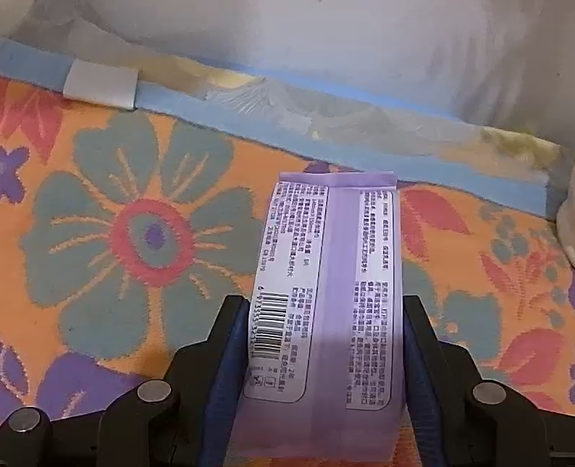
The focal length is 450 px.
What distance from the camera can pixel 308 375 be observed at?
0.094 m

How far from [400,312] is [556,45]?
0.732 ft

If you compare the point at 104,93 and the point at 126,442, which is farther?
the point at 104,93

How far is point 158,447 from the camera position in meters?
0.069

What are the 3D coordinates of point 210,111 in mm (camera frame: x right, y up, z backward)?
(-38, 59, -210)

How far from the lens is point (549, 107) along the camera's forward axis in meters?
0.253

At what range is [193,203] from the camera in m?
0.178

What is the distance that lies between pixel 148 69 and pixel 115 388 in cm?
16.4

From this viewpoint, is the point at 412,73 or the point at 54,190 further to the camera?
the point at 412,73

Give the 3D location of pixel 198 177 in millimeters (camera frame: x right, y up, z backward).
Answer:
(-38, 23, -185)

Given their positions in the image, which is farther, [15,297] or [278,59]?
[278,59]

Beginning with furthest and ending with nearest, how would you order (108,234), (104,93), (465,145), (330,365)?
1. (465,145)
2. (104,93)
3. (108,234)
4. (330,365)

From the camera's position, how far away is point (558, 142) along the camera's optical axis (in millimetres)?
271

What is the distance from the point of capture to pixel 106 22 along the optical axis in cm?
25.7

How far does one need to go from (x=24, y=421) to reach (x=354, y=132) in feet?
0.660

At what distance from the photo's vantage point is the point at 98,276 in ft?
0.504

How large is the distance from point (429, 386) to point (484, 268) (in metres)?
0.119

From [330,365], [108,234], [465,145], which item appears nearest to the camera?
[330,365]

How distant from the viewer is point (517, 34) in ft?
0.727

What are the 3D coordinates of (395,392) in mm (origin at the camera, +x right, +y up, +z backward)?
(24, -37, -95)

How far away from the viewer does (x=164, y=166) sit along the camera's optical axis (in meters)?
0.185

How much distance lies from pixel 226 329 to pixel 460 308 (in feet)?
0.364

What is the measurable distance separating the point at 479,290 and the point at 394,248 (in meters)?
0.084
